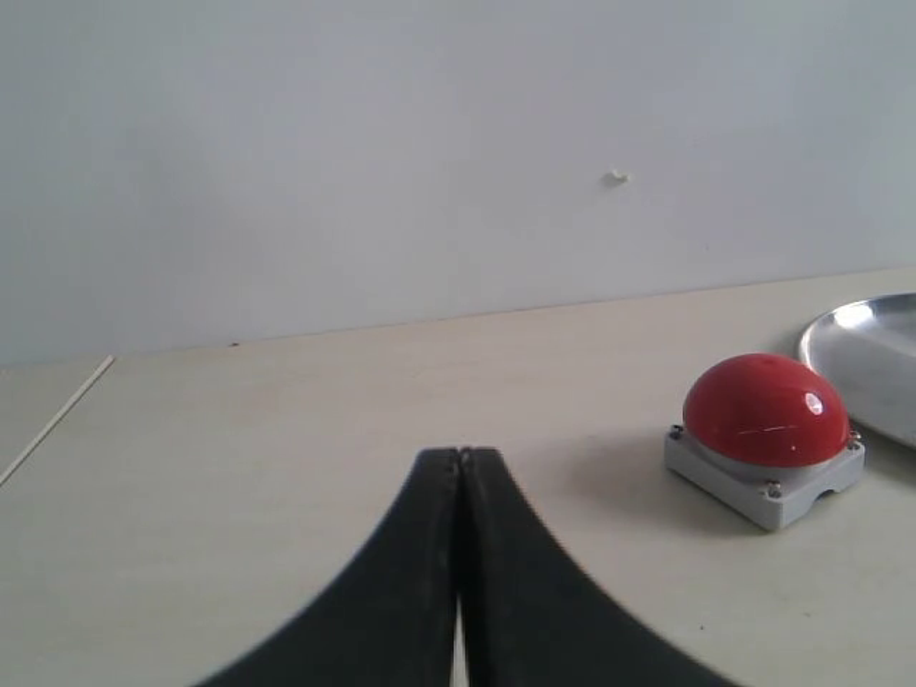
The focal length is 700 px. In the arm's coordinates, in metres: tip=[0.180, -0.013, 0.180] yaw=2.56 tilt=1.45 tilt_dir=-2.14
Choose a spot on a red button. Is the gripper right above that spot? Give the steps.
Red button: pixel (766, 411)
Spot straight below the gripper: below the image
Gap right in the image ≈ 0.154 m
Gap up in the image ≈ 0.239 m
Image right, in the arm's axes = (cos(yaw), sin(yaw)) = (cos(2.56), sin(2.56)) = (-0.836, 0.549)
Image up, in the arm's axes = (-sin(yaw), cos(yaw)) = (-0.549, -0.836)
Move = gap right · image right + gap up · image up = 0.154 · (-0.836, 0.549) + 0.239 · (-0.549, -0.836) = (-0.260, -0.115) m
Target = tip + move = (0.180, -0.013) + (-0.260, -0.115) = (-0.080, -0.128) m
Distance to move = √((-0.260)² + (-0.115)²) = 0.284 m
Lined up (within 0.02 m)? 0.284 ≥ 0.02, so no
